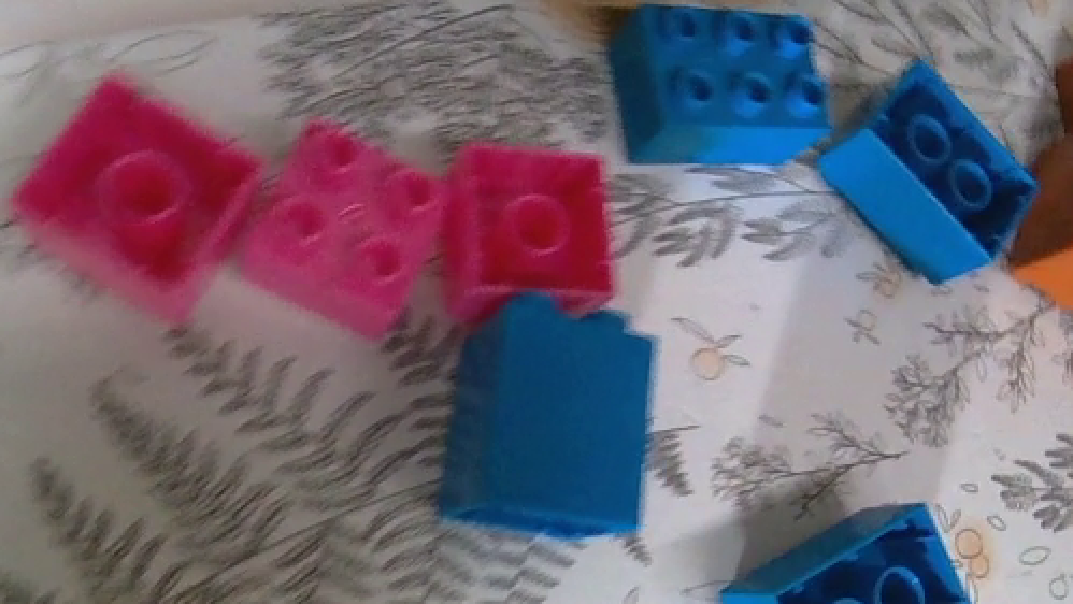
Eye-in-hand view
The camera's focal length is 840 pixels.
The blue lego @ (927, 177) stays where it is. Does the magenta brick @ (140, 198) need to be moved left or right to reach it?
Right.
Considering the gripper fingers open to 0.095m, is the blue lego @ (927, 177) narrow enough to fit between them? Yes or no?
Yes.
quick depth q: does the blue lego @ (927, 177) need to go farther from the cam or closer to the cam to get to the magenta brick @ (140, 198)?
Closer.
